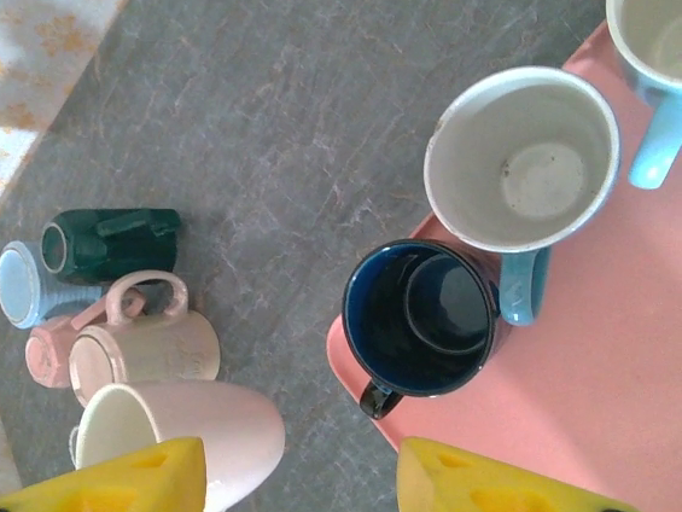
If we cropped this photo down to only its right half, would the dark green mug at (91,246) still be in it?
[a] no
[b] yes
[a]
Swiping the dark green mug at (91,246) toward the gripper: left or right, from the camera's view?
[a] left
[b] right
[b]
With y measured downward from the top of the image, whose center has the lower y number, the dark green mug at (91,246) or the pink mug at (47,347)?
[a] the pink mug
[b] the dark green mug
[b]
